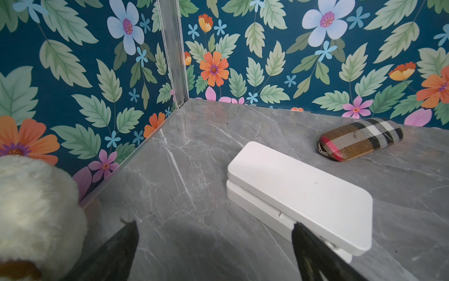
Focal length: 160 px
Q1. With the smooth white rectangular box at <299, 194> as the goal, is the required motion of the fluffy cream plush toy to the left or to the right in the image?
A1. Right

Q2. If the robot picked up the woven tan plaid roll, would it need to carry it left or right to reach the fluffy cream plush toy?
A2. Left

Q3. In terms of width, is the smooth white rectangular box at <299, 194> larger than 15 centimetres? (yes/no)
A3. No

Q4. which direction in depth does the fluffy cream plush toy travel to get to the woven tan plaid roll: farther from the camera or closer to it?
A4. Farther

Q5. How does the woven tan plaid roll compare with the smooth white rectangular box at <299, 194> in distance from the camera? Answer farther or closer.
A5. Farther

